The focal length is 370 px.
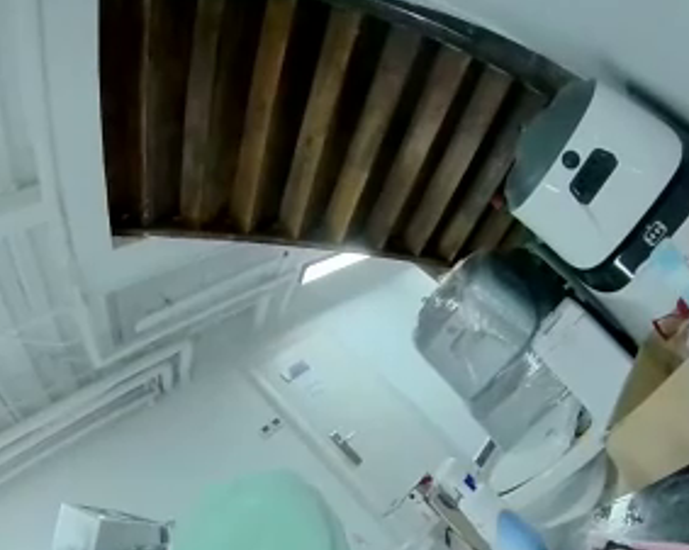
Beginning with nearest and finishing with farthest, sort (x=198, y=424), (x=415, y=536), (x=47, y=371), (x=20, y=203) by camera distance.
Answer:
(x=415, y=536) < (x=20, y=203) < (x=47, y=371) < (x=198, y=424)

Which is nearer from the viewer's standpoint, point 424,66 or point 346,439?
point 424,66

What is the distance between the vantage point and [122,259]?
1.745m

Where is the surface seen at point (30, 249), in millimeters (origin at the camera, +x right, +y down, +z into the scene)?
(-1547, -238, 1488)

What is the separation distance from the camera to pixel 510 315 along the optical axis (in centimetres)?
143.5

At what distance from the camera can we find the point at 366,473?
252.0 cm

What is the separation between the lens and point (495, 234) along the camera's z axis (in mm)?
2531

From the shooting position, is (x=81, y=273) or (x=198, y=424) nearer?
(x=81, y=273)

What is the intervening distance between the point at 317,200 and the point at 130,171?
1000 millimetres

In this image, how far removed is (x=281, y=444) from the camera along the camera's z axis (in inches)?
97.62

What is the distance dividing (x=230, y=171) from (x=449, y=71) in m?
1.186

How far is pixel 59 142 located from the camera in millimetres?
1209

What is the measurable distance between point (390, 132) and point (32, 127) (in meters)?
1.616

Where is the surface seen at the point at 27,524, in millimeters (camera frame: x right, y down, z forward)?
(-1978, 1454, 1374)

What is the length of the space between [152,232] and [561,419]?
1970 millimetres

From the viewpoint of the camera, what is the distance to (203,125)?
1.637 meters

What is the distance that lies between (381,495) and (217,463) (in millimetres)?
1257

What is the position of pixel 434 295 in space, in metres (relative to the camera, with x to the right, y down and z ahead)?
(0.381, 0.079, 1.591)

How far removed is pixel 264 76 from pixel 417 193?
109.1 centimetres

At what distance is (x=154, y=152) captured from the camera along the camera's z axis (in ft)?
5.358

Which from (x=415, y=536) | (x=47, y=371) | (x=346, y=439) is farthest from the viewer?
(x=346, y=439)

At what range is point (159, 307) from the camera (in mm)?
2208

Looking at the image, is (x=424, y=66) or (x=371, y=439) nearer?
(x=424, y=66)
